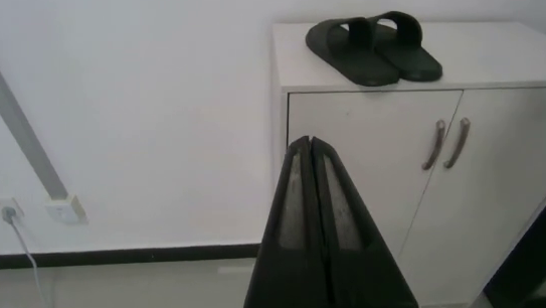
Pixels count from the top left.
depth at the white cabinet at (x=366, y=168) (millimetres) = 434
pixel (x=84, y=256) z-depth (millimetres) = 854
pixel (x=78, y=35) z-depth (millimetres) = 542
